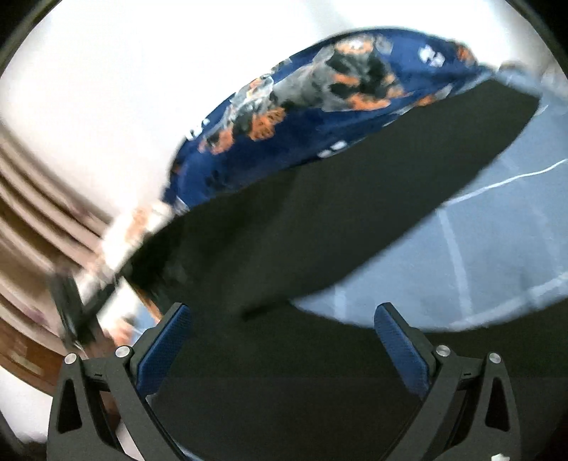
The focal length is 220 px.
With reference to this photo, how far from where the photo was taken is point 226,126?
0.408 m

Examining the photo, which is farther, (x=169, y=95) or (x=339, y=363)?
(x=169, y=95)

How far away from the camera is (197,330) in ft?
0.942

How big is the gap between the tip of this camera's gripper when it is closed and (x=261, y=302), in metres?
0.143

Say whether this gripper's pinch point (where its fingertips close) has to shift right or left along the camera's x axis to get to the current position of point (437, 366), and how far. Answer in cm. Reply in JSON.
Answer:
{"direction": "right", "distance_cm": 5.6}

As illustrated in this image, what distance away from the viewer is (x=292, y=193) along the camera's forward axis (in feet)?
1.071

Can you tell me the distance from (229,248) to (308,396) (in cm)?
23.9

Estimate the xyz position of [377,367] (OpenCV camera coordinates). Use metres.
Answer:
(0.081, 0.108, 0.152)

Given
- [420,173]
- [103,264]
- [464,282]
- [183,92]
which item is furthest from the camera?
[103,264]

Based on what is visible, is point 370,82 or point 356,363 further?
point 370,82

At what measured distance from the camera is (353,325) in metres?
0.190

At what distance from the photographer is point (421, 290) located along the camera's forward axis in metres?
0.165

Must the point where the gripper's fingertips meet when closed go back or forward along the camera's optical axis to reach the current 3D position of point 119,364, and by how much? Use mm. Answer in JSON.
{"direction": "back", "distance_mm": 76}

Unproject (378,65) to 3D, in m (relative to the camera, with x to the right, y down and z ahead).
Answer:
(0.153, -0.282, 0.238)

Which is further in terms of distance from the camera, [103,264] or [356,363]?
[103,264]

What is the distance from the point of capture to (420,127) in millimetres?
248

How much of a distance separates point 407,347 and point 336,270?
0.163 meters

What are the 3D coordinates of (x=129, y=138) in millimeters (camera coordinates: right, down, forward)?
(-486, -327, 507)

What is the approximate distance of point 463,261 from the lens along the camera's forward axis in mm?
148

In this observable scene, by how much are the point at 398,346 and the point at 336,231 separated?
0.619ft

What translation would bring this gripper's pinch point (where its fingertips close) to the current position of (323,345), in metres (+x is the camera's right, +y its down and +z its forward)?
(0.038, 0.065, 0.064)

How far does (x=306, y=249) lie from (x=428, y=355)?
21.2 centimetres

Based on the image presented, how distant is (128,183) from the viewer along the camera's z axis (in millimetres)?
661

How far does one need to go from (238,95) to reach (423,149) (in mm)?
417

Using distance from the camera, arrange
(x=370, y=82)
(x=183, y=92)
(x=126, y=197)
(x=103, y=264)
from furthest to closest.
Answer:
(x=126, y=197) → (x=103, y=264) → (x=183, y=92) → (x=370, y=82)

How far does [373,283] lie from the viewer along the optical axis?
0.654 feet

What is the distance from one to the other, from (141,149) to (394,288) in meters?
0.750
